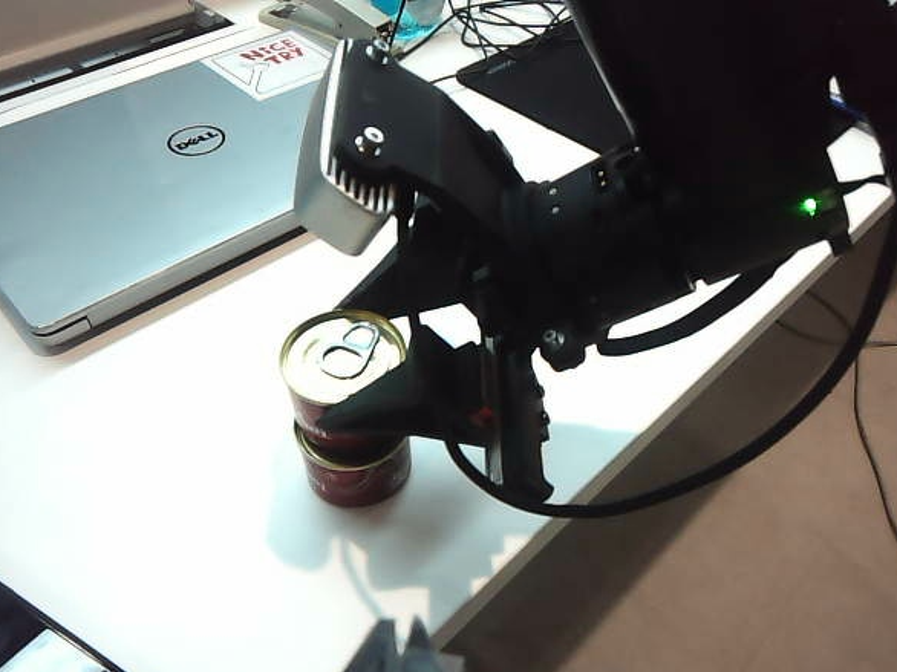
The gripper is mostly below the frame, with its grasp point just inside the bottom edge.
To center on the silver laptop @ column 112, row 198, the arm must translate left.
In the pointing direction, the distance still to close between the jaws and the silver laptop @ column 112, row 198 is 15.1 inches.
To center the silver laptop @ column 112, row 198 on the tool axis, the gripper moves 8.8 inches left and 1.7 inches down.
